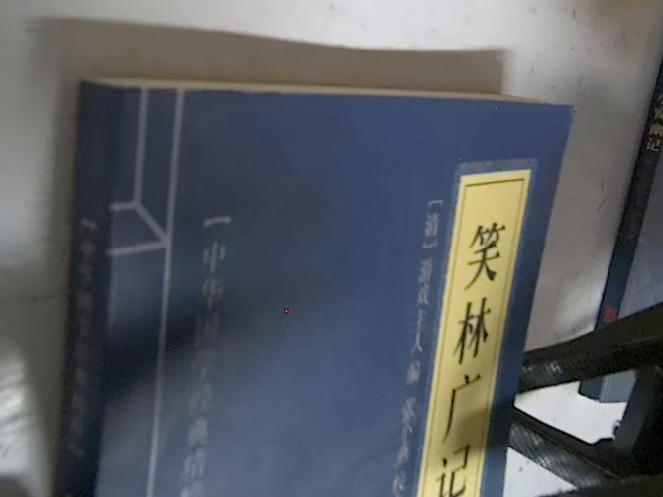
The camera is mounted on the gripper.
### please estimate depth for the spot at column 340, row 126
roughly 10.9 centimetres

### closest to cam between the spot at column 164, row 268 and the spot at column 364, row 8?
the spot at column 164, row 268

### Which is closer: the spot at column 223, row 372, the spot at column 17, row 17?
the spot at column 17, row 17

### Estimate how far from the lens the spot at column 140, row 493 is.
roughly 10.0 centimetres

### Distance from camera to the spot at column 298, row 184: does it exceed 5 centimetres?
yes

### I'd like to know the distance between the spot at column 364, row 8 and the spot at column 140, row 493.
roughly 8.7 centimetres

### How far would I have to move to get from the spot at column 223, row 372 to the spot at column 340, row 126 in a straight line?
roughly 4.1 centimetres

